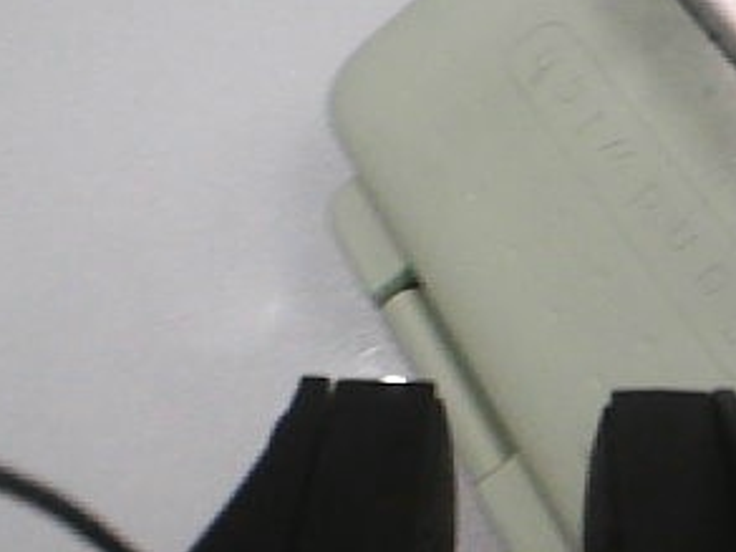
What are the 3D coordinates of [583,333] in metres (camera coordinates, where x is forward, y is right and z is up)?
(0.379, 0.066, -0.018)

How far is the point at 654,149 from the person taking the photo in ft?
1.253

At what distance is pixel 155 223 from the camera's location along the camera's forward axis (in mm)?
591

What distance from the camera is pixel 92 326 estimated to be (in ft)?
1.894

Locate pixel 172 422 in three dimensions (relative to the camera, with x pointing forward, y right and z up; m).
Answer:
(0.543, -0.080, -0.060)

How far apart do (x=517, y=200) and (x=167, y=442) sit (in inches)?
8.22

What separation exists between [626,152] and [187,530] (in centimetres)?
24.5

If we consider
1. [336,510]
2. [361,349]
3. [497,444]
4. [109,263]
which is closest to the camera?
[336,510]

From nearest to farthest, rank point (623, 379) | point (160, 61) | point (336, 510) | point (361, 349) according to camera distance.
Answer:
1. point (336, 510)
2. point (623, 379)
3. point (361, 349)
4. point (160, 61)

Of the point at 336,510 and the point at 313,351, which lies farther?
the point at 313,351

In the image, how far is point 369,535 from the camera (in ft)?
0.298

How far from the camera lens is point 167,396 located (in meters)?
0.549

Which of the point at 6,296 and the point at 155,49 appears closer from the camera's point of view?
the point at 6,296

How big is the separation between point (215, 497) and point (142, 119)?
19.9 cm

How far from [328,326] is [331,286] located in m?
0.019

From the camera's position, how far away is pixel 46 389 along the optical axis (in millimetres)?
570

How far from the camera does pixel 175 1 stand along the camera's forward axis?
0.648 meters

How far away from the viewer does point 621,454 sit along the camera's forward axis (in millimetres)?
102

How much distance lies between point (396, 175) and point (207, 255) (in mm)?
160

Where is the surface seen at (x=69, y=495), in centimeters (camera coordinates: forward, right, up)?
(54.4, -12.1, -8.9)

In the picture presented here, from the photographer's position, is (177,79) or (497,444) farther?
(177,79)

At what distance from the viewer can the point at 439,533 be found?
0.099 metres
